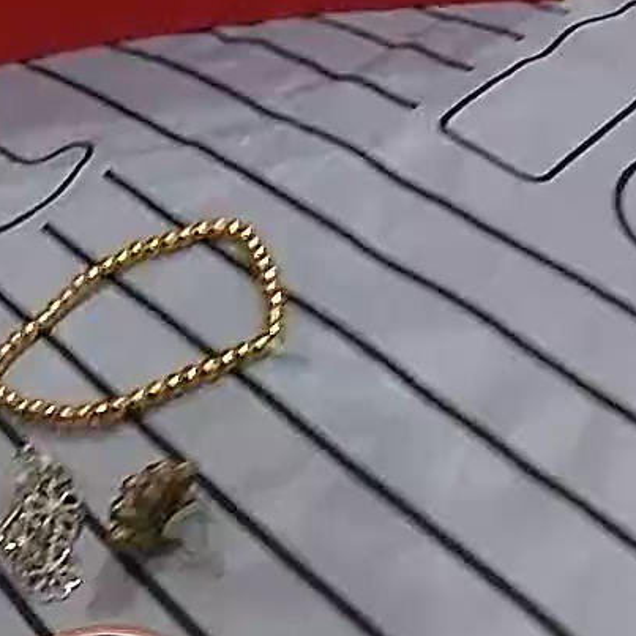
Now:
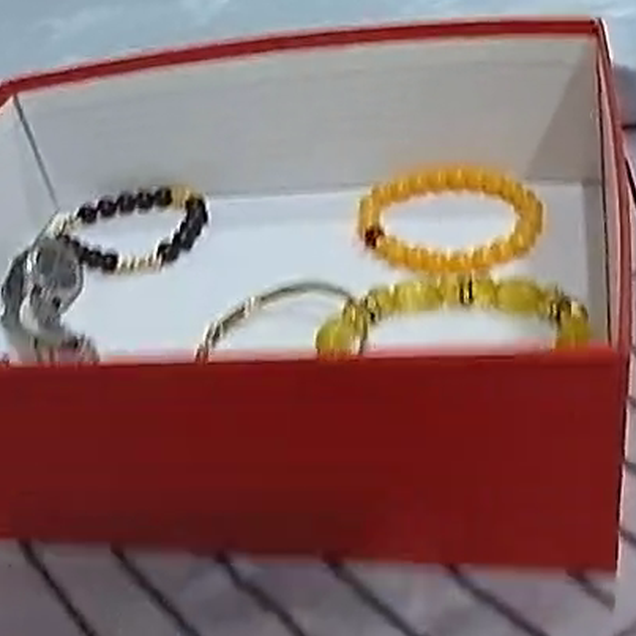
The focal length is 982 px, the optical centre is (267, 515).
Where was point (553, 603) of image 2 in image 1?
[514, 15]
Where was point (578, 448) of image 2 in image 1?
out of view
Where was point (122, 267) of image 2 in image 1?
out of view
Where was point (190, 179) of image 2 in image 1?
out of view
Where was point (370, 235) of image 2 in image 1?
out of view
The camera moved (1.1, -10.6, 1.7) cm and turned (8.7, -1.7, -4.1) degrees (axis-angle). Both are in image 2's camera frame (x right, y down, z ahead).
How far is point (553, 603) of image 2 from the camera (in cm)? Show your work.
Same point in image 1: (514, 15)
Lens distortion: too large to triangulate
Depth ≈ 21.3 cm
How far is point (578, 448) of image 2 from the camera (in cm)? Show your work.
Same point in image 1: out of view, so can't triangulate
Depth ≈ 18.7 cm
